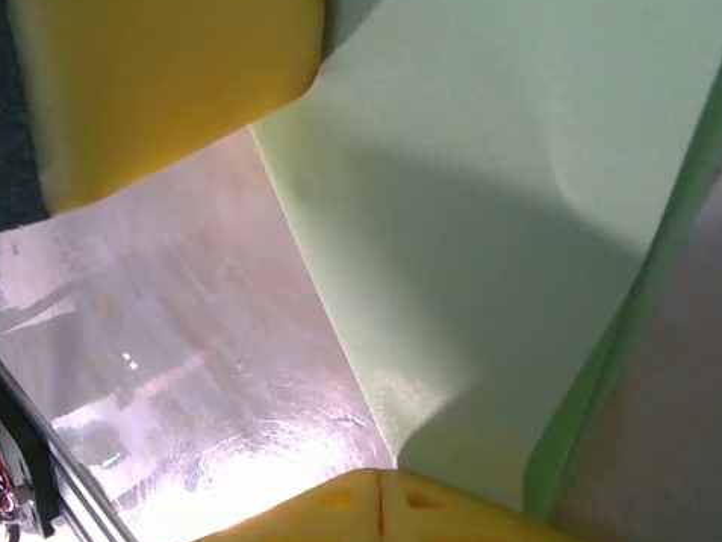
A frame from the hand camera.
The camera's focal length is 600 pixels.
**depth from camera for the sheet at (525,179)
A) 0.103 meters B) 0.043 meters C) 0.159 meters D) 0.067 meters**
D

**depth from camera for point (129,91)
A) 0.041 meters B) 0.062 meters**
B

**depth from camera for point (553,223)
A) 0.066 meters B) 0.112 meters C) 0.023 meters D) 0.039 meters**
A

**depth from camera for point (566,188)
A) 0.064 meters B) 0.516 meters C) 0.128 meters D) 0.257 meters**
A

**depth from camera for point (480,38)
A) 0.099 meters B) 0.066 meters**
B

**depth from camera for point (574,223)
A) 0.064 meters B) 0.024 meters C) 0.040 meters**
A

